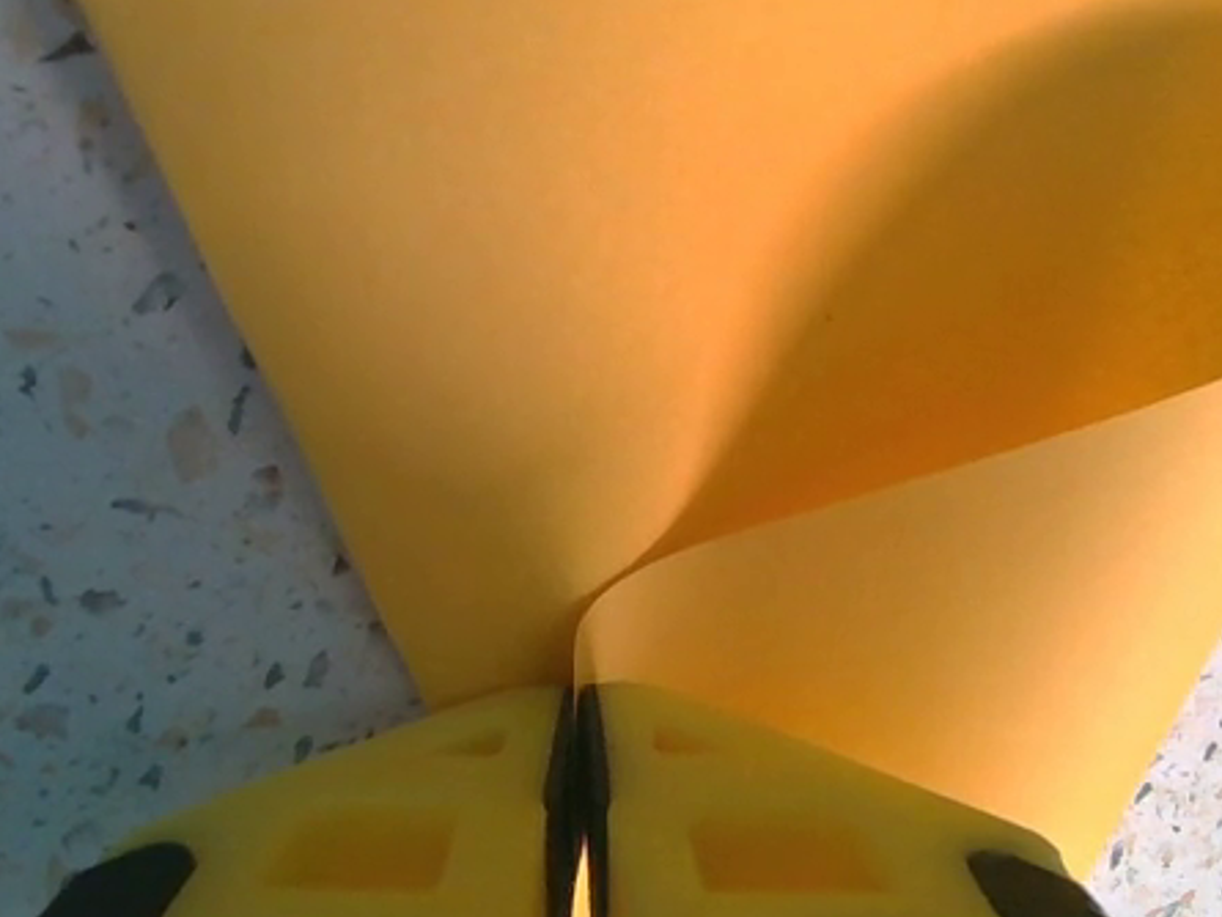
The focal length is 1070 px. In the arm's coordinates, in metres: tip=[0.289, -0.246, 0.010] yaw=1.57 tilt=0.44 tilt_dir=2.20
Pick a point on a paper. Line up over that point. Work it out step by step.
Paper: pixel (803, 166)
Where the gripper would land: (575, 731)
Offset right in the image: about 0.019 m
Offset up in the image: about 0.048 m
Image right, in the arm's axes = (cos(yaw), sin(yaw)) = (cos(1.57), sin(1.57)) = (0.001, 1.000)
Image up, in the arm's axes = (-sin(yaw), cos(yaw)) = (-1.000, 0.001)
Move = offset right * image right + offset up * image up = 0.019 * (0.001, 1.000) + 0.048 * (-1.000, 0.001) = (-0.048, 0.019) m
Target = tip + move = (0.289, -0.246) + (-0.048, 0.019) = (0.241, -0.227) m
Distance to move = sqrt((-0.048)^2 + 0.019^2) = 0.052 m
Already lined up (within 0.02 m)? 0.052 >= 0.02, so no
